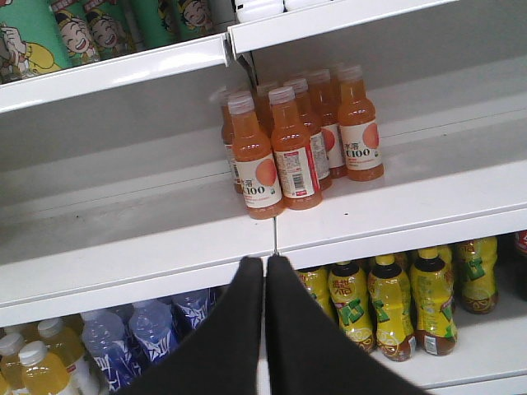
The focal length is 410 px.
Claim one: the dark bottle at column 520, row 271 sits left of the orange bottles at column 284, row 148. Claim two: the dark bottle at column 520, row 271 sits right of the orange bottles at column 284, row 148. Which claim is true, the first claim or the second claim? The second claim.
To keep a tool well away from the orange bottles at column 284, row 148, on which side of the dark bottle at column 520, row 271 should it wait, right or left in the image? Right.
